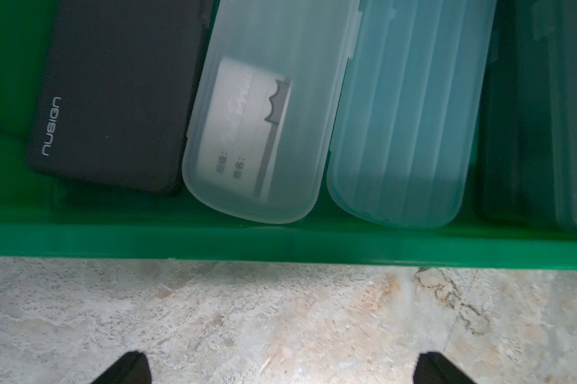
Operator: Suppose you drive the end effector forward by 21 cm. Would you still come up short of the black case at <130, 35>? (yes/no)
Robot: no
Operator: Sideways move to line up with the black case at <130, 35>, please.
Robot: left 7.6 cm
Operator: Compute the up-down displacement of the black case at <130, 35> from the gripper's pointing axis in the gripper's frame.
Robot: up 9.6 cm
